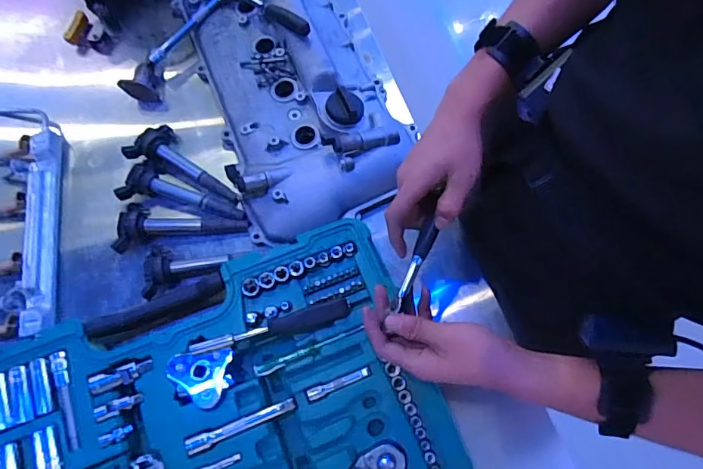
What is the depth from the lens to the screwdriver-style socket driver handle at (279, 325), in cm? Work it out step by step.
Opposite edges: (185, 353), (348, 300)
Physical size parallel to the image plane ~ 20.8 cm
Size in the image = sqrt((348 - 185)**2 + (353 - 300)**2) = 171 px
Focal length ~ 460 px
Distance = focal length * physical size / size in the image = 460 * 20.8 / 171 = 56.0 cm
